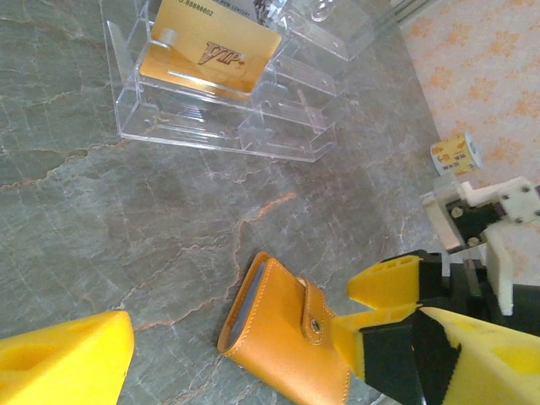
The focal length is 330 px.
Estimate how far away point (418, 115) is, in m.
0.649
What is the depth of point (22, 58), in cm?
17.8
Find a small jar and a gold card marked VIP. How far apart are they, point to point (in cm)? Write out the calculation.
Small jar: at (456, 153), depth ≈ 59.4 cm
Gold card marked VIP: at (212, 51), depth ≈ 21.0 cm
Difference across the image ≈ 37.7 cm
Depth difference = 59.4 − 21.0 = 38.4 cm
Total distance = √(difference across the image² + depth difference²) = √(37.7² + 38.4²) = 53.8 cm
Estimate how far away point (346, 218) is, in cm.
35.1
